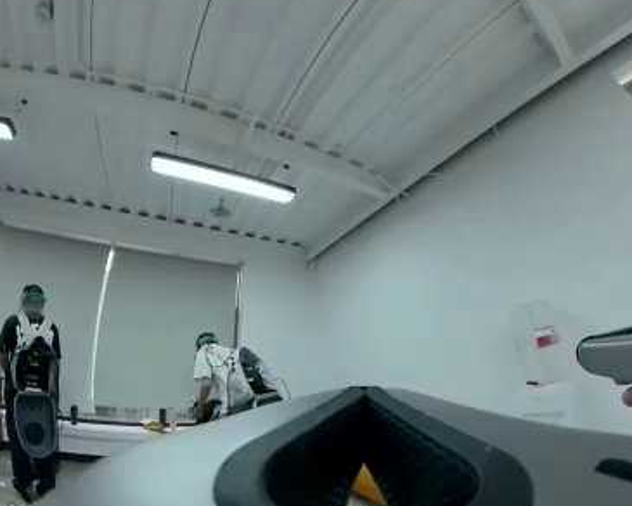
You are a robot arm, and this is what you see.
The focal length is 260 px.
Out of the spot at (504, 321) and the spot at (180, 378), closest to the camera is the spot at (504, 321).
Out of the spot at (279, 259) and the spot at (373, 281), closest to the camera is the spot at (373, 281).
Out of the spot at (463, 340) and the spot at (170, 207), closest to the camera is the spot at (463, 340).
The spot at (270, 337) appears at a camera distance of 3.44 m.
